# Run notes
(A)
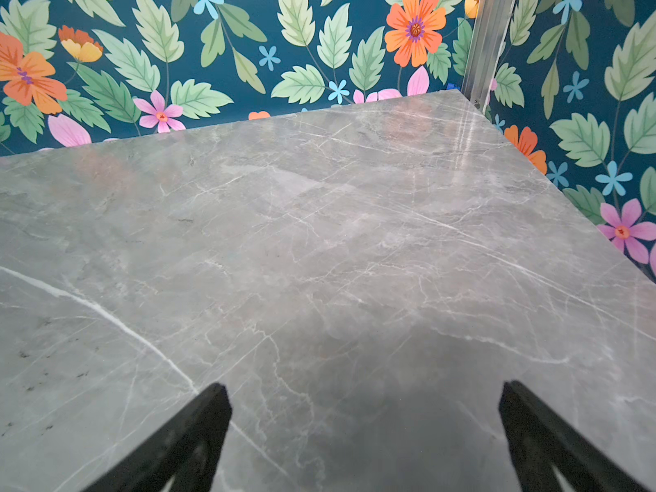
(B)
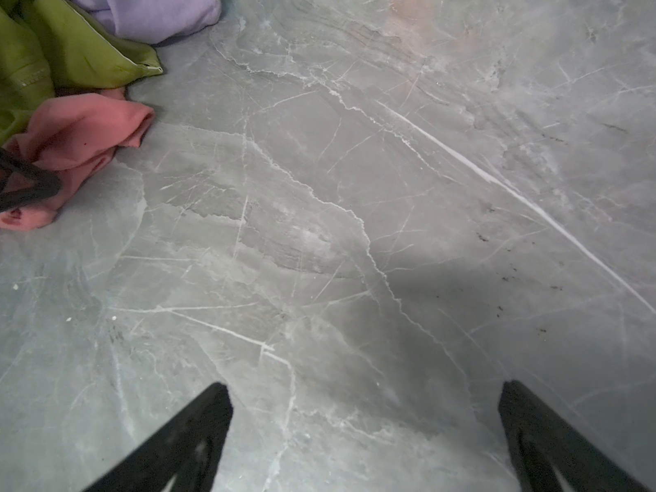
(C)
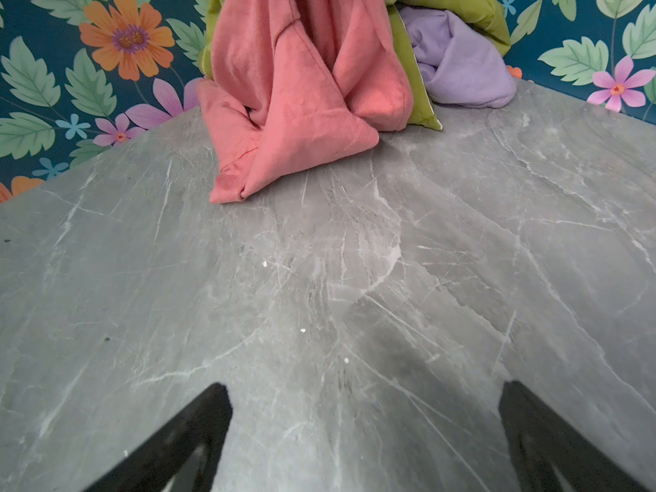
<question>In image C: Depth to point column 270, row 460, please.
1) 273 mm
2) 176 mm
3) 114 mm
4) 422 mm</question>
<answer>2)</answer>
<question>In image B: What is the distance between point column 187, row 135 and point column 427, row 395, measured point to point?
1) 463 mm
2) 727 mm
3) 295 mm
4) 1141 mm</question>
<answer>3)</answer>
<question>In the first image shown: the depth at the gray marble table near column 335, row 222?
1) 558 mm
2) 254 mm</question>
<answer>2)</answer>
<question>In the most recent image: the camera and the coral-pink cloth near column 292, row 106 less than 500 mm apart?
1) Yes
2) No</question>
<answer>1)</answer>
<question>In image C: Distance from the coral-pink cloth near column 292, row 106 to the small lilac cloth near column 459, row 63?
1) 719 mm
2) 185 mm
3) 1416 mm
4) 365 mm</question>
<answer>2)</answer>
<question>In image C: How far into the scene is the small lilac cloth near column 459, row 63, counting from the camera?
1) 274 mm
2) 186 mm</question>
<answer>1)</answer>
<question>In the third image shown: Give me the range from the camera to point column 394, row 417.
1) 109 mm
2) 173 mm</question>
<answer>2)</answer>
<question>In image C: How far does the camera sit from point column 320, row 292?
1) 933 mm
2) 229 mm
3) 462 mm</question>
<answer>2)</answer>
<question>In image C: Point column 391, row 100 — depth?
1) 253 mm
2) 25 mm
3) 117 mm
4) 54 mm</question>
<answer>1)</answer>
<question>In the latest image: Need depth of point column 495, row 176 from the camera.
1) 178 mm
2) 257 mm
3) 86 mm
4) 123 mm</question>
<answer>2)</answer>
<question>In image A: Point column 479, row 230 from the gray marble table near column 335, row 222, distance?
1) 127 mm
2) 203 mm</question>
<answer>1)</answer>
